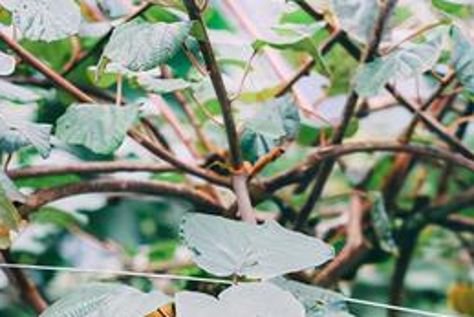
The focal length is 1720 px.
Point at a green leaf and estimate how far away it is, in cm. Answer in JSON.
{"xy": [249, 248], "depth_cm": 155.8}
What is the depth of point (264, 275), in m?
1.521
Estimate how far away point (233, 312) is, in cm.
146.1
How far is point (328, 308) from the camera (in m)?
1.593
